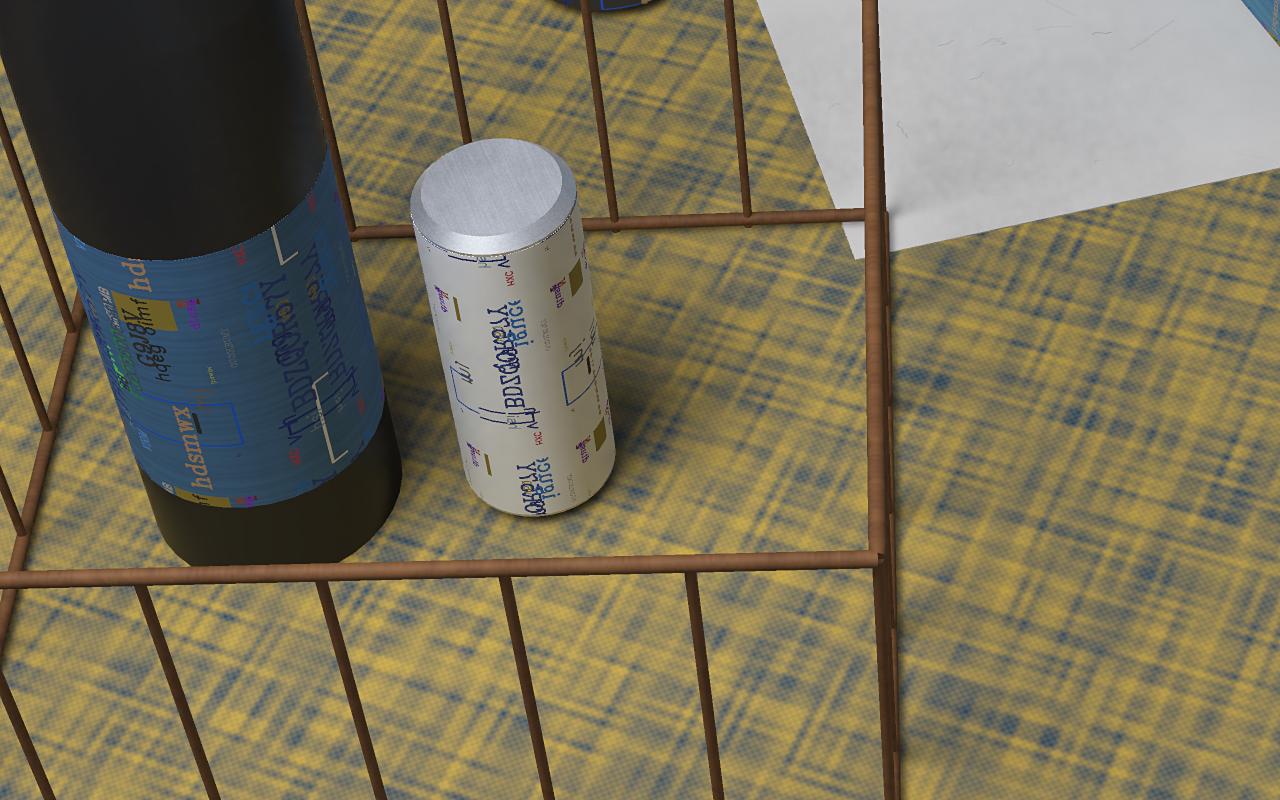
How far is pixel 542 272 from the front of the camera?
905mm

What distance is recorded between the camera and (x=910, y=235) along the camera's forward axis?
1066 millimetres

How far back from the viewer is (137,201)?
0.850m

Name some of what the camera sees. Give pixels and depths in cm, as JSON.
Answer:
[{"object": "can", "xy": [515, 324], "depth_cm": 91.6}]

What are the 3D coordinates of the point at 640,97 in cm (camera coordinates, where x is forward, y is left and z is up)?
(113.3, 0.0, 11.9)

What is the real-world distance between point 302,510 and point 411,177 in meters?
0.199

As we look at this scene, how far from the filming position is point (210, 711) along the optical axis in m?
0.947

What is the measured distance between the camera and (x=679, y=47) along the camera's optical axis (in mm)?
1151

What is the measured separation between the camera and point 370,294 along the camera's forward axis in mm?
1072

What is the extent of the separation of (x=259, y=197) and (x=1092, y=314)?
32.5 cm

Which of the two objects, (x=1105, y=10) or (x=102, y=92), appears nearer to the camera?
(x=102, y=92)

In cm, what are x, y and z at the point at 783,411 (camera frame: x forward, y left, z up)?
(101.4, -5.1, -0.4)

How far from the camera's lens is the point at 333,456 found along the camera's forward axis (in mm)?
952

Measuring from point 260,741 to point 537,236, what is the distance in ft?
0.626

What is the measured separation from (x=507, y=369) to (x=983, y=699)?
0.611 feet

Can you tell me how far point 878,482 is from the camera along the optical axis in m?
0.774

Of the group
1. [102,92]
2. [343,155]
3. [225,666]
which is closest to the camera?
[102,92]

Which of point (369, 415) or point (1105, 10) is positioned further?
point (1105, 10)
